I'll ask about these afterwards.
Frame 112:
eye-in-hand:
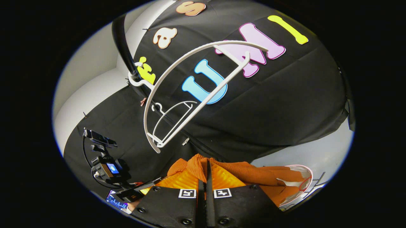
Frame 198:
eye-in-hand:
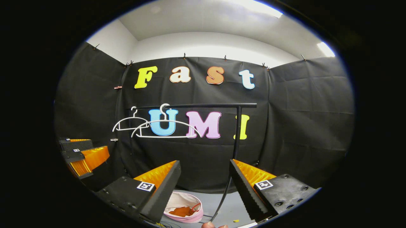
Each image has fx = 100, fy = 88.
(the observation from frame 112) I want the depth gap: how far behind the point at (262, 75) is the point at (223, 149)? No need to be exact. 59 centimeters.
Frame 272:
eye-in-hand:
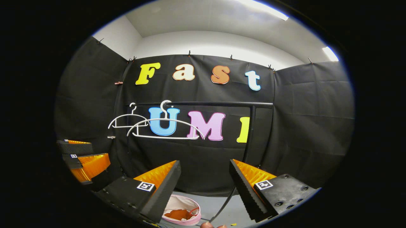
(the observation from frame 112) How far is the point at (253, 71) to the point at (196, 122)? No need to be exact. 69 centimeters or so.
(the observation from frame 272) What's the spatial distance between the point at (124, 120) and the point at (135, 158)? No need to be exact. 52 centimeters
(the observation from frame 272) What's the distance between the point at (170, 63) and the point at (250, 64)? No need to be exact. approx 94 centimeters
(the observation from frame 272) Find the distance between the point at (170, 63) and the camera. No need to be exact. The point at (170, 63) sits about 96 centimeters away.
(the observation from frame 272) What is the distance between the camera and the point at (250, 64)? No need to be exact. Around 100 centimeters.
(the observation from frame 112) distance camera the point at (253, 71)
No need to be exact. The depth is 51 centimeters.
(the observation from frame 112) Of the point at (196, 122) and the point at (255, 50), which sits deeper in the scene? Farther: the point at (196, 122)
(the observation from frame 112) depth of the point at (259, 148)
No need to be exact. Depth: 90 centimeters.
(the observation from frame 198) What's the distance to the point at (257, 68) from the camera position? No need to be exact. The point at (257, 68) sits about 104 centimeters away.
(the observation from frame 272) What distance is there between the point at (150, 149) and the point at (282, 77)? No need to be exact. About 177 centimeters apart.
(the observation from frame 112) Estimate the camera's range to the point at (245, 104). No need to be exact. It's about 68 centimeters away.
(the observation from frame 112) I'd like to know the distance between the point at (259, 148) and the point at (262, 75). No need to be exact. It's about 81 centimeters.
